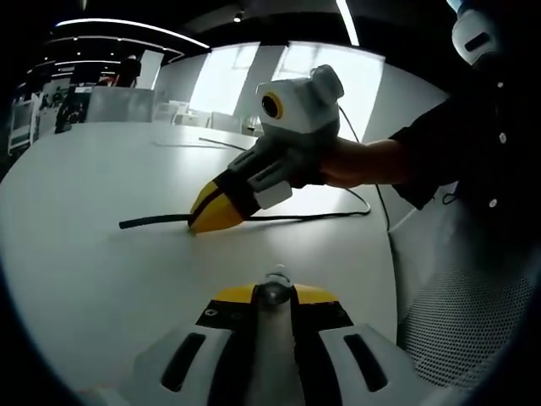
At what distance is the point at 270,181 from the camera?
0.520 ft

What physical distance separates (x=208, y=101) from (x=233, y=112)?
3.563 ft

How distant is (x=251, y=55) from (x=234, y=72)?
546mm

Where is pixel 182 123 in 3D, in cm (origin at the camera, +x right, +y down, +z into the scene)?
(-175.7, -158.0, 286.3)

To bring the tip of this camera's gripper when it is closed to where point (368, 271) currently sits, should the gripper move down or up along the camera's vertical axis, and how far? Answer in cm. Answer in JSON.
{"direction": "down", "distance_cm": 2.8}

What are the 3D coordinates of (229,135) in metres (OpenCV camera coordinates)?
(-0.282, -0.446, 1.065)

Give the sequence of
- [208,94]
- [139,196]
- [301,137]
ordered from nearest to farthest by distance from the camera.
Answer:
1. [301,137]
2. [139,196]
3. [208,94]

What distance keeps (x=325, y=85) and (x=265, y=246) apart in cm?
16.6

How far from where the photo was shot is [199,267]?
12.7 centimetres

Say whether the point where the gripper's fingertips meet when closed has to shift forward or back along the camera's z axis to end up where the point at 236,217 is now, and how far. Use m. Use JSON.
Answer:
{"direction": "forward", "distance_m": 0.043}

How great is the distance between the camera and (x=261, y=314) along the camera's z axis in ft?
0.358

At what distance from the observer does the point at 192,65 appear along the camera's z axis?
3.634 meters

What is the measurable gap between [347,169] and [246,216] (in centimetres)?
11.7

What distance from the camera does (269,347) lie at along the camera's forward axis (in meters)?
0.086

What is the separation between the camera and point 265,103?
15.3 centimetres

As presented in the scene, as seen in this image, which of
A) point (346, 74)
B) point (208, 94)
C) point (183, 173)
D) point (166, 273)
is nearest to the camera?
point (166, 273)

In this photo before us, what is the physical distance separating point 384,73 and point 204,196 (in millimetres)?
2894

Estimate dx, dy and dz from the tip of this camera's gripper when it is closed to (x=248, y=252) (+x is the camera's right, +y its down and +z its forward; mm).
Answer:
(-28, -13, 51)

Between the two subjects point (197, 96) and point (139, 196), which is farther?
point (197, 96)

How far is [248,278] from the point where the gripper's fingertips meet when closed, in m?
0.032

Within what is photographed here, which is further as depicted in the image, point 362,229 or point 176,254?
point 362,229

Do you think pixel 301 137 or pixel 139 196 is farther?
pixel 139 196

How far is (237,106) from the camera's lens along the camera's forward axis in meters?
3.127

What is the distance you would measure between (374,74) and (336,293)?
292.9 cm

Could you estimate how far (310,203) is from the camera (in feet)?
1.195

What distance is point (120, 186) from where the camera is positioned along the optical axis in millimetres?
171

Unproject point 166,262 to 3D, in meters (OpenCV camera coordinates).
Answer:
(-0.083, 0.045, 0.117)
